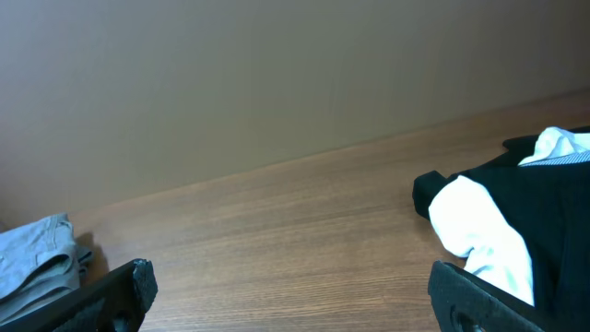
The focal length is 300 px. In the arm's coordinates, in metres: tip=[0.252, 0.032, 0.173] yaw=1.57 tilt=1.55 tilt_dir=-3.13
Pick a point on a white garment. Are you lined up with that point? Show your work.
White garment: at (477, 236)
Where the gripper would land if lowered straight down: below the picture
Gap right in the picture ≈ 0.133 m
Gap up in the picture ≈ 0.157 m
Picture right, in the arm's axes = (cos(yaw), sin(yaw)) = (cos(1.57), sin(1.57)) = (0.001, 1.000)
Picture up, in the arm's axes = (-sin(yaw), cos(yaw)) = (-1.000, 0.001)
Move = gap right × picture right + gap up × picture up = 0.133 × (0.001, 1.000) + 0.157 × (-1.000, 0.001) = (-0.157, 0.133) m
New position = tip + move = (0.252, 0.032) + (-0.157, 0.133) = (0.095, 0.165) m
Distance to move = √((-0.157)² + 0.133²) = 0.206 m
Lined up (within 0.02 m)? 0.206 ≥ 0.02, so no
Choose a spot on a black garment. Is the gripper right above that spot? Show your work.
Black garment: at (539, 194)
Where the gripper would land if lowered straight down: below the picture
Gap right in the picture ≈ 0.224 m
Gap up in the picture ≈ 0.207 m
Picture right, in the arm's axes = (cos(yaw), sin(yaw)) = (cos(1.57), sin(1.57)) = (0.001, 1.000)
Picture up, in the arm's axes = (-sin(yaw), cos(yaw)) = (-1.000, 0.001)
Move = gap right × picture right + gap up × picture up = 0.224 × (0.001, 1.000) + 0.207 × (-1.000, 0.001) = (-0.207, 0.224) m
New position = tip + move = (0.252, 0.032) + (-0.207, 0.224) = (0.045, 0.256) m
Distance to move = √((-0.207)² + 0.224²) = 0.305 m
Lined up (within 0.02 m)? 0.305 ≥ 0.02, so no
